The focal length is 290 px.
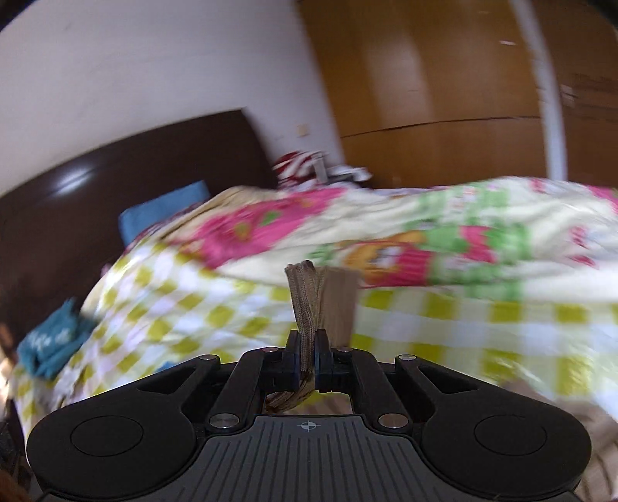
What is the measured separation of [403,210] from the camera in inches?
32.25

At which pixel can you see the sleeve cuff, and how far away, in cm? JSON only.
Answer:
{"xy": [309, 294], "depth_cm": 14.0}

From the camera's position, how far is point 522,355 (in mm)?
299

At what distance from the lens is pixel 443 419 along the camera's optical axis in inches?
2.15

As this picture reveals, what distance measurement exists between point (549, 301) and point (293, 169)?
1.442 metres

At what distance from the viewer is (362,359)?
8.9 cm

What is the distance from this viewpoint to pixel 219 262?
0.787 m

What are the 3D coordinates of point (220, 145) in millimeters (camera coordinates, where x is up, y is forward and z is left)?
(586, 1247, 430)

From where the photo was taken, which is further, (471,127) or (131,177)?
(471,127)

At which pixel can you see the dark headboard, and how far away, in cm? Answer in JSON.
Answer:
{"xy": [116, 174], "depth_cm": 87.4}

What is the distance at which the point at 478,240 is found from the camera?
1.925 ft

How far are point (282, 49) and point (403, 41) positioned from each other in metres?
0.868

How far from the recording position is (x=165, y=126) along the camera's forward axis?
105.9 centimetres

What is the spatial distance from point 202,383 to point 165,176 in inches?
46.13

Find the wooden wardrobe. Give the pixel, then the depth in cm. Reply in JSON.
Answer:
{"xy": [444, 97], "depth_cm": 157.4}

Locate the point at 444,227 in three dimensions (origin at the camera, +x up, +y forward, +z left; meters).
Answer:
(0.099, 0.659, -0.334)

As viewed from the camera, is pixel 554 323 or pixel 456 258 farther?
pixel 456 258

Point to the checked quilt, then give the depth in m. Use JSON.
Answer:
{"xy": [232, 309], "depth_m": 0.637}

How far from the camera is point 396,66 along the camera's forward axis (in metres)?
1.621

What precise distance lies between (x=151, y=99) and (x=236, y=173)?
1.885 ft

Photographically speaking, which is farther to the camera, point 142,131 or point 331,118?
point 331,118
